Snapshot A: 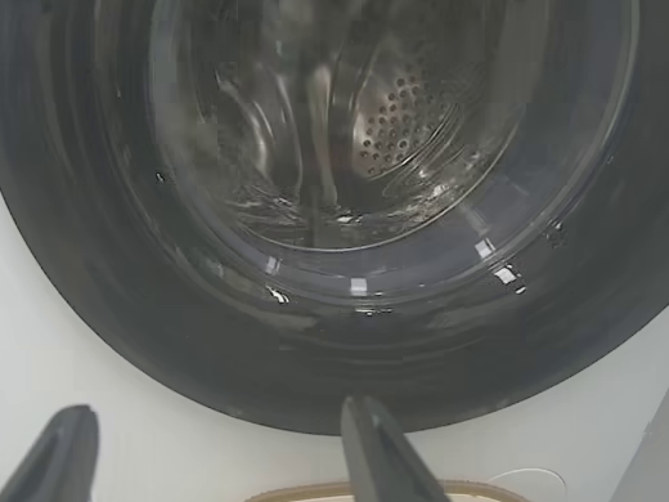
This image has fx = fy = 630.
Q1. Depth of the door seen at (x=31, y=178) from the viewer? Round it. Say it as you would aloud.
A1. thirty-seven centimetres

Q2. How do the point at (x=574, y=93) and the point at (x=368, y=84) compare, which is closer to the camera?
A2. the point at (x=574, y=93)

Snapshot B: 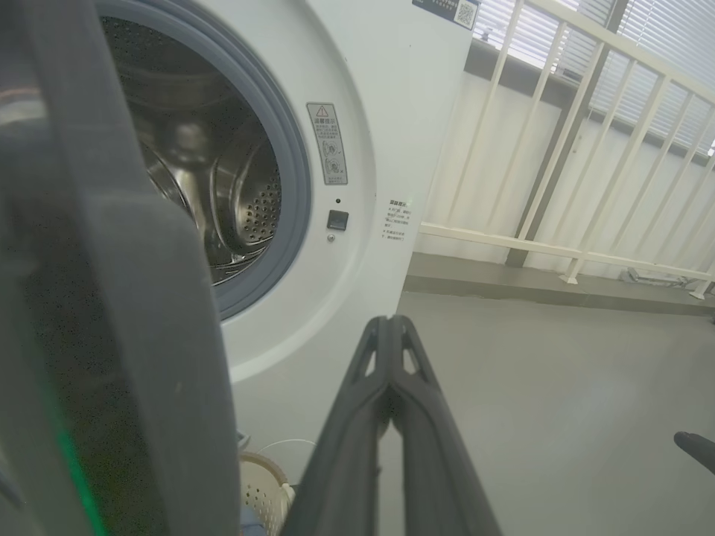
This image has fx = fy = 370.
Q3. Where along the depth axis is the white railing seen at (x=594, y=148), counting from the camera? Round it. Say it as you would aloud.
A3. one hundred forty-three centimetres

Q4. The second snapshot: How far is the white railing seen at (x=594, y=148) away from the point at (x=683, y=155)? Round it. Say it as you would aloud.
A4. fifty-one centimetres

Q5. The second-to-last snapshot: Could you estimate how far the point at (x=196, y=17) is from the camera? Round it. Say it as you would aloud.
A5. forty centimetres

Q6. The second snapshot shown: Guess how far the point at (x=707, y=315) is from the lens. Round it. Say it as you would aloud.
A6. one hundred eighty-nine centimetres

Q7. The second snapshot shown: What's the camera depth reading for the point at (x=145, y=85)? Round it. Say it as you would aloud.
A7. sixty-two centimetres

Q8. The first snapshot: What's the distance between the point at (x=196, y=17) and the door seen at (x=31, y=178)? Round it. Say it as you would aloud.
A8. fourteen centimetres

